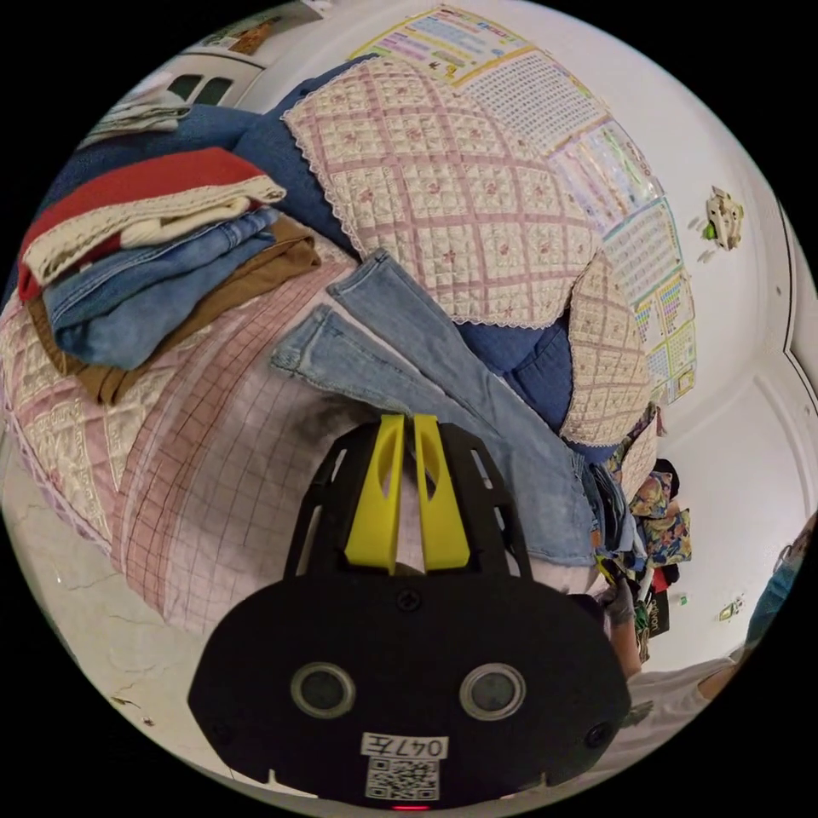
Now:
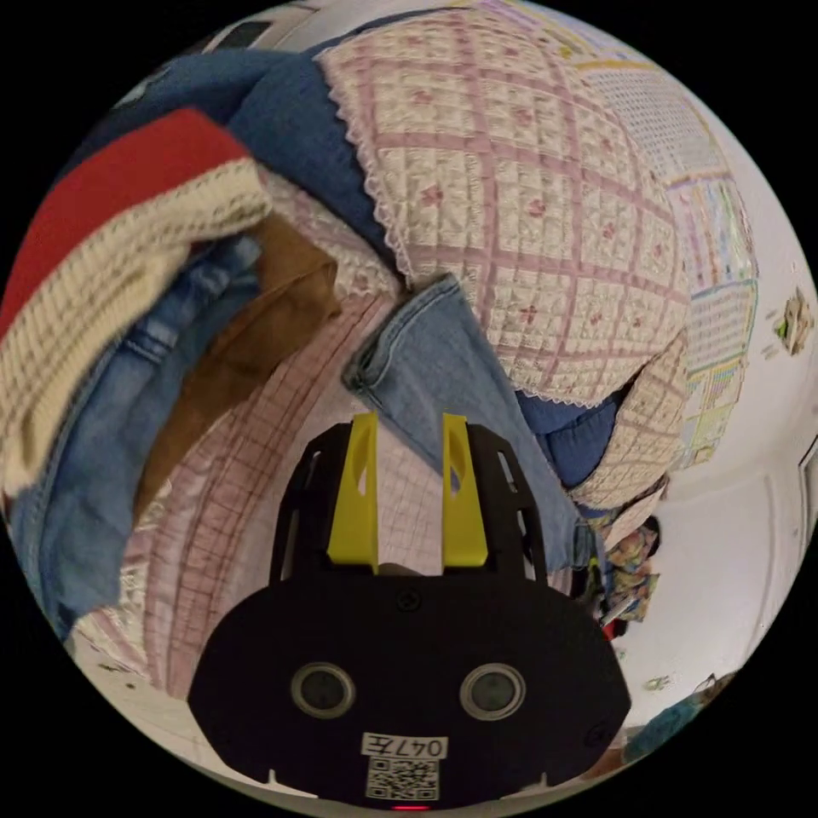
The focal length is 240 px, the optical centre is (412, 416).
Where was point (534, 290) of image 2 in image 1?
[448, 239]
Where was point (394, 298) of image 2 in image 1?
[354, 266]
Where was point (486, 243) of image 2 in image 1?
[406, 216]
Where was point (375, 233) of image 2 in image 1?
[335, 228]
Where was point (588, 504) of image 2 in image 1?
[583, 441]
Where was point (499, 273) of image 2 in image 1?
[419, 233]
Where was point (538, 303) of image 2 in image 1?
[454, 248]
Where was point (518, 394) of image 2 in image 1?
[467, 326]
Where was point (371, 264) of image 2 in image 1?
[335, 250]
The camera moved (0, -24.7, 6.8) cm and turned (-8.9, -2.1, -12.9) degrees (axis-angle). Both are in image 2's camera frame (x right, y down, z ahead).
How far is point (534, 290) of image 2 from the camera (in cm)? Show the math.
In image 1: (448, 239)
Lens distortion: too large to triangulate
Depth: about 33.0 cm
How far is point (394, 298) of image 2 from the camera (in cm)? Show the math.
In image 1: (354, 266)
Lens distortion: too large to triangulate
Depth: about 35.4 cm
